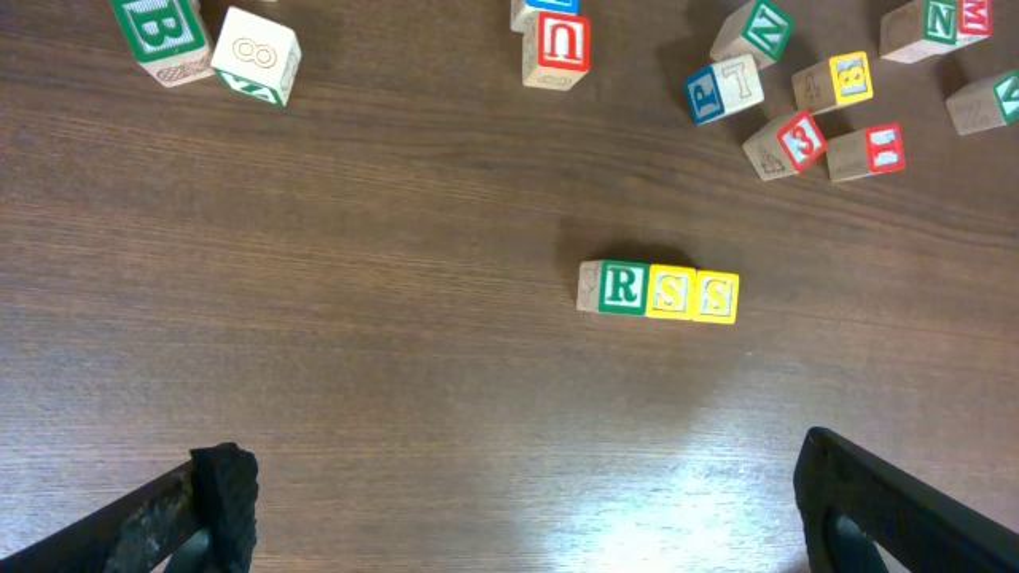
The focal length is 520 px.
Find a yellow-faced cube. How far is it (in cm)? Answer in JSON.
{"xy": [674, 279], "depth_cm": 29.9}
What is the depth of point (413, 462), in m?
0.296
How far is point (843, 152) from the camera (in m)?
0.350
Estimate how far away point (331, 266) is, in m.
0.281
